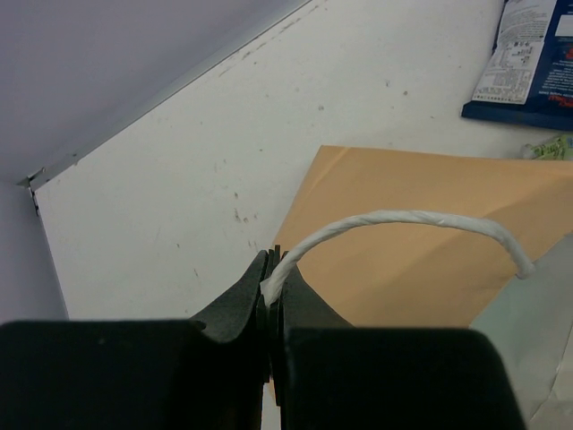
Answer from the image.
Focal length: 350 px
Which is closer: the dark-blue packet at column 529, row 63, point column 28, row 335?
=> Point column 28, row 335
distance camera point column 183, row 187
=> Around 50.2 centimetres
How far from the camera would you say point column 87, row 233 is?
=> Around 53.4 centimetres
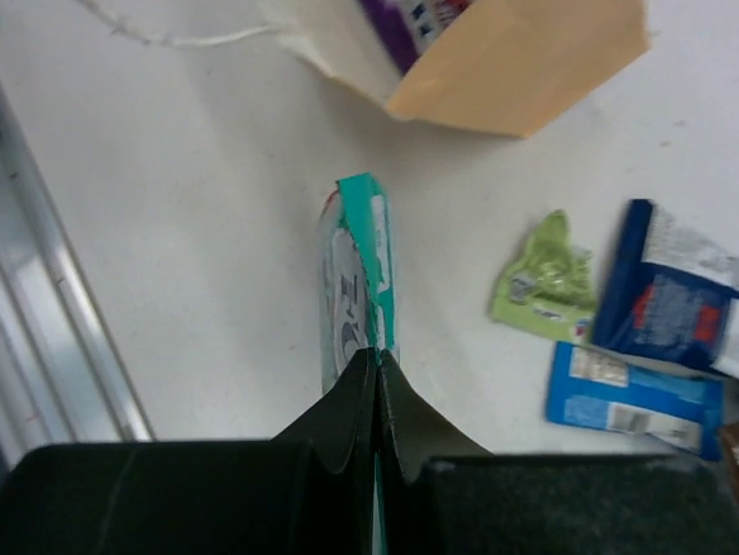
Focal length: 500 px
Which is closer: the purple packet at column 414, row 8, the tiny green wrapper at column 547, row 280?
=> The purple packet
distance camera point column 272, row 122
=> Around 39.7 centimetres
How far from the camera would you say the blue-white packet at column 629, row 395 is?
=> Around 37.8 centimetres
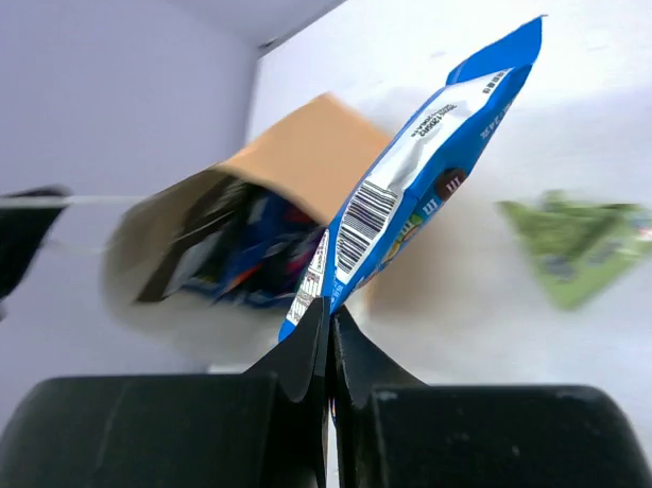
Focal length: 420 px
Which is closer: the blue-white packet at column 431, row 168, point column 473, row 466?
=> Point column 473, row 466
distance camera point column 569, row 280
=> Around 30.7 centimetres
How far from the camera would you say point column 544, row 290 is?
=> Around 32.5 centimetres
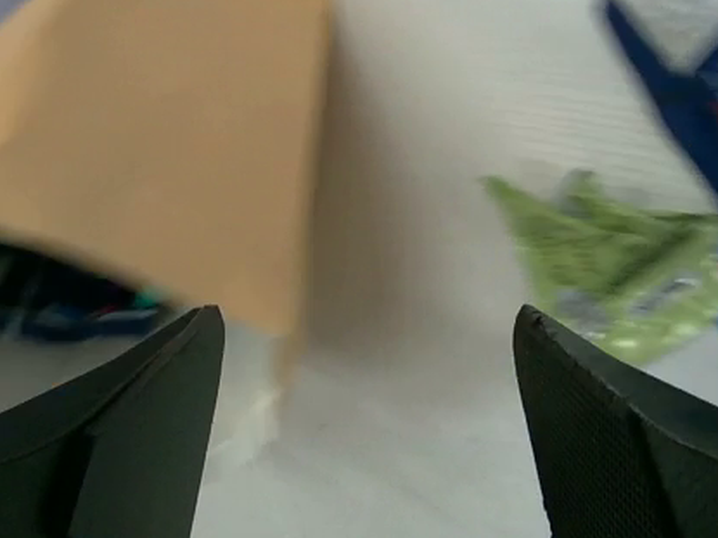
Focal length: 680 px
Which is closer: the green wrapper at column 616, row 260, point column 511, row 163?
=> The green wrapper at column 616, row 260
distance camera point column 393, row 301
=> Around 33.7 centimetres
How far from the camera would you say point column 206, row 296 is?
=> Around 24.1 centimetres
